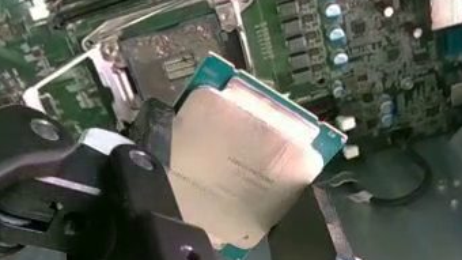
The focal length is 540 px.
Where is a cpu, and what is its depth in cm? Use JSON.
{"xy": [242, 162], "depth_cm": 14.6}
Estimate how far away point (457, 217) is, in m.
0.281
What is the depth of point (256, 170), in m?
0.148
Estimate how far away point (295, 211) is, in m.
0.152
